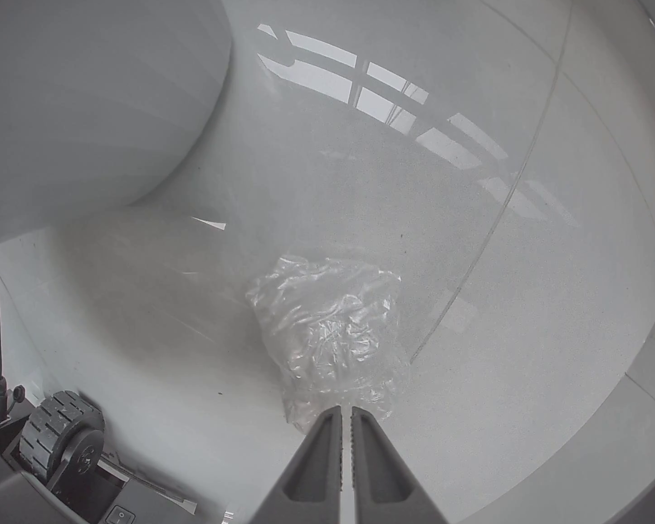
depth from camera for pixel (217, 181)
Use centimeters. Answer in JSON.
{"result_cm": 14.5}

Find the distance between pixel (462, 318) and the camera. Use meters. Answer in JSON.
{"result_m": 0.166}

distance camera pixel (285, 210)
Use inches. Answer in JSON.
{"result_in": 5.9}

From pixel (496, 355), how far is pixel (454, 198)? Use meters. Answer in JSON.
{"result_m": 0.149}

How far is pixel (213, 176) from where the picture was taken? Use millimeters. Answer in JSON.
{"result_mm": 144}

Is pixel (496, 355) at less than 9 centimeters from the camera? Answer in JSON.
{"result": false}

